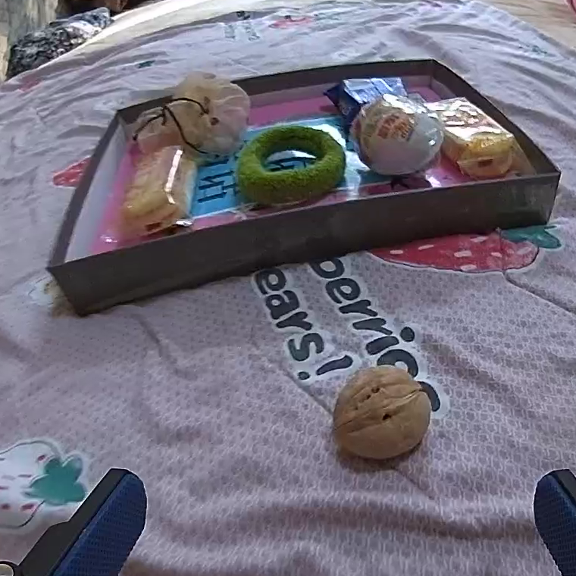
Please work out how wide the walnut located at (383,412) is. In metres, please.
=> I'd put it at 0.034 m.
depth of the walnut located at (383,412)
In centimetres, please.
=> 15.6 cm, roughly.
